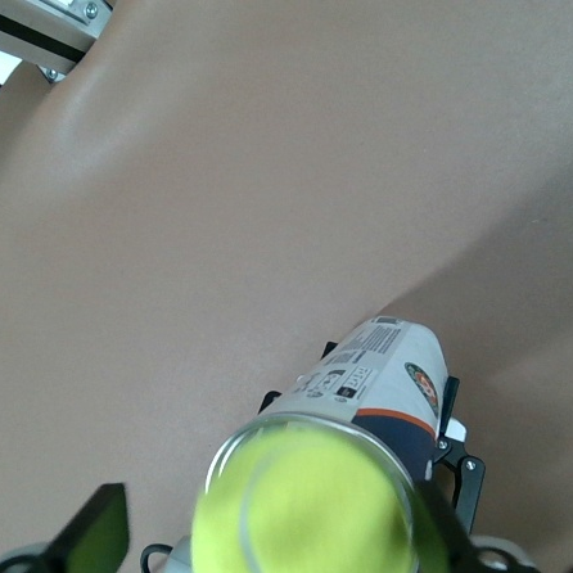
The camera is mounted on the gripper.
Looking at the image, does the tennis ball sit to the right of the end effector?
yes
